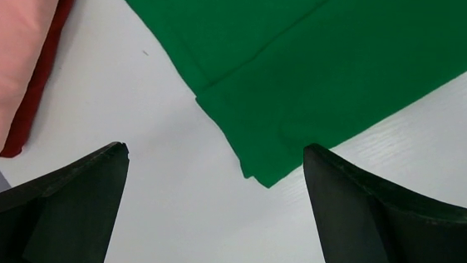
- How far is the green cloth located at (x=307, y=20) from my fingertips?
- It measures 0.148 metres.
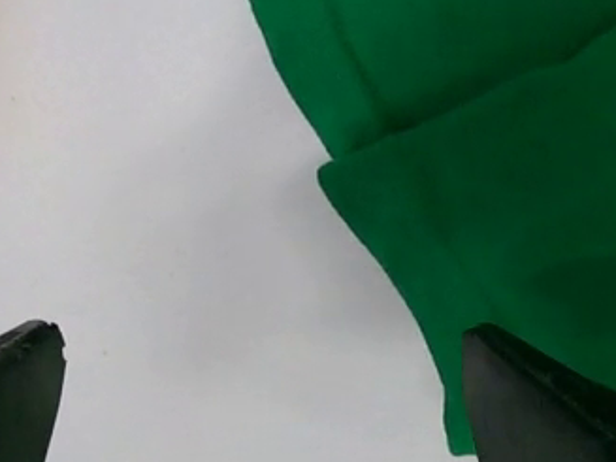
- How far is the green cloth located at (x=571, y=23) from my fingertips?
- It measures 0.088 metres.
